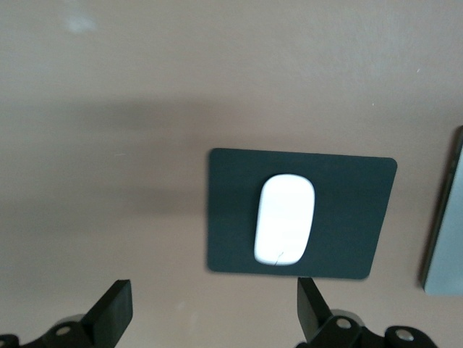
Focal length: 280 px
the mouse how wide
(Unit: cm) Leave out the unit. 6.0
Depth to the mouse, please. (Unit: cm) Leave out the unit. 31.1
